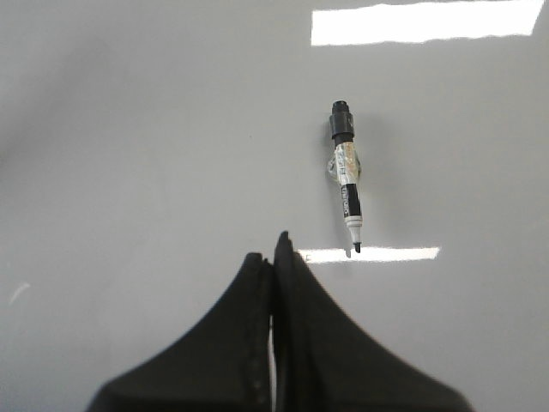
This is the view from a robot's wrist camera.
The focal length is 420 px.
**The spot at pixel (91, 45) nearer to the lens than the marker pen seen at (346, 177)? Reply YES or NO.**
NO

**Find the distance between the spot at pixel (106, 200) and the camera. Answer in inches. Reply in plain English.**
The range from the camera to the spot at pixel (106, 200) is 15.0 in.

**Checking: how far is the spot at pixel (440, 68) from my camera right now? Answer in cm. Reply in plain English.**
Measured from the camera, the spot at pixel (440, 68) is 41.7 cm away.

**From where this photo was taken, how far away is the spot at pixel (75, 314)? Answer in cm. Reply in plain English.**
The distance between the lens and the spot at pixel (75, 314) is 35.7 cm.

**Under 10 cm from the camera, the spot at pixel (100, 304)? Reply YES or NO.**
NO

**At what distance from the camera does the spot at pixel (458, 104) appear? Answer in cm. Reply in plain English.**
From the viewpoint of this photo, the spot at pixel (458, 104) is 40.7 cm away.

